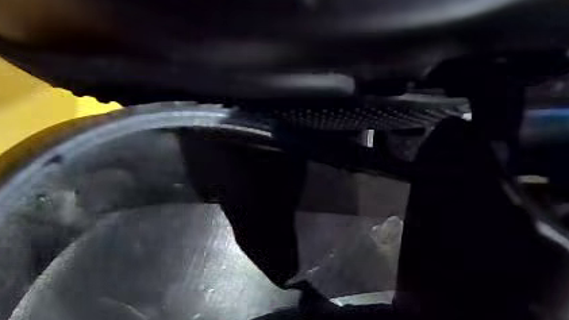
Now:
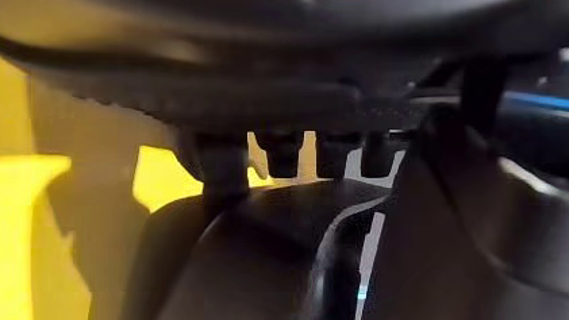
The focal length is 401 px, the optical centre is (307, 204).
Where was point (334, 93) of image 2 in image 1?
on the gripper
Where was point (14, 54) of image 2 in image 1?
on the gripper
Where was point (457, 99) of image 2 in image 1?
on the gripper
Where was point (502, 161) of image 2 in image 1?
on the gripper
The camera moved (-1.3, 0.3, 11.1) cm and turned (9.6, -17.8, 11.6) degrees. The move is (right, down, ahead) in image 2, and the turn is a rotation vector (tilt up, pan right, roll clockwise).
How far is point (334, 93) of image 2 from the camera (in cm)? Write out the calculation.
Same point in image 1: it moves with the camera, so can't triangulate
Estimated depth ≈ 6.1 cm
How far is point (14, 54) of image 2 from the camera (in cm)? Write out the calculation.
Same point in image 1: it moves with the camera, so can't triangulate
Estimated depth ≈ 5.8 cm
